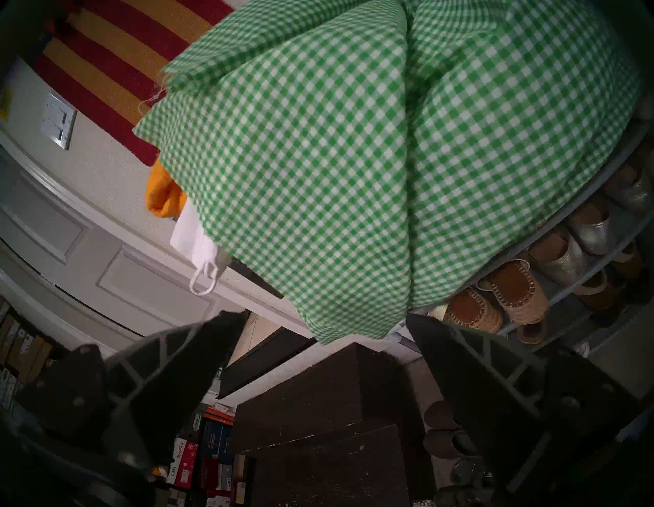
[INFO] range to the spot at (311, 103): 10.4 centimetres
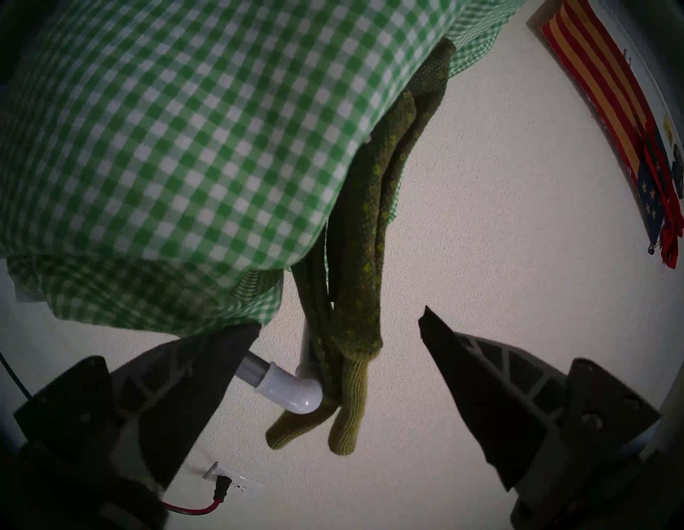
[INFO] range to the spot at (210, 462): 45.6 centimetres
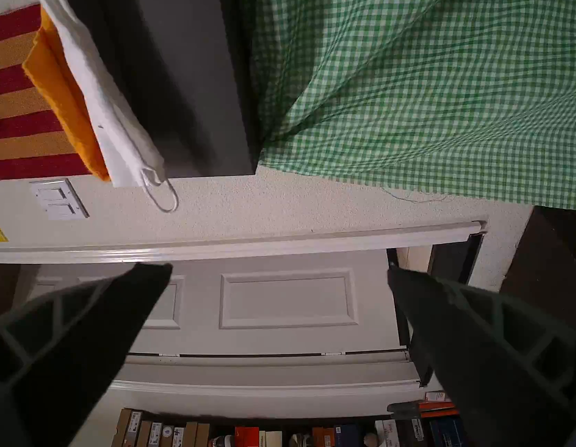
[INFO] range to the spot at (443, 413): 148.8 centimetres
